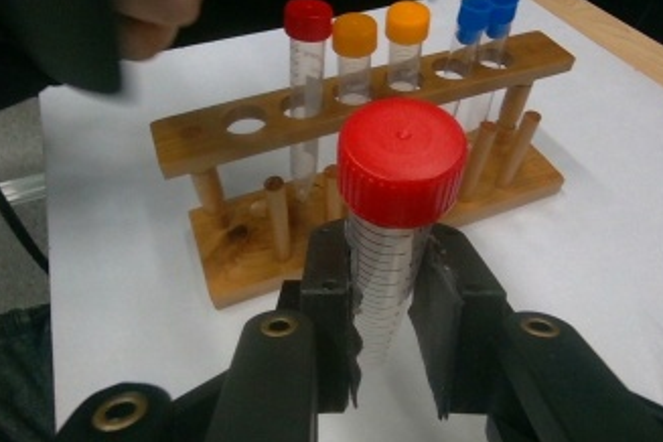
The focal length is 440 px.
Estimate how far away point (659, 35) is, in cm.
126.8
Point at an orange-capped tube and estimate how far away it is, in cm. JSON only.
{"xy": [353, 27], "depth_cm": 19.6}
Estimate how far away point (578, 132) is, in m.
0.35
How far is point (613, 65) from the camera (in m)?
0.41
